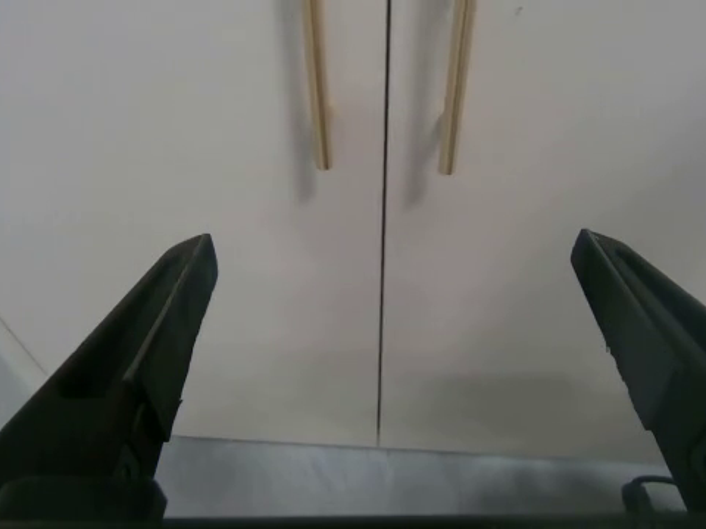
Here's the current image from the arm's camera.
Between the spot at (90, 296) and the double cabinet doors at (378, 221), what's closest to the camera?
double cabinet doors at (378, 221)
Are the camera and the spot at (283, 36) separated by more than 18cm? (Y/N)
Y.
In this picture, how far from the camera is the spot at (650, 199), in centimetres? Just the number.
33.8
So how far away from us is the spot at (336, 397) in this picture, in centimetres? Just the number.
56.1
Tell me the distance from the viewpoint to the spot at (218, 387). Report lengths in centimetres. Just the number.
55.4
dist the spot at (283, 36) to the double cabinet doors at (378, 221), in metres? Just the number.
0.147
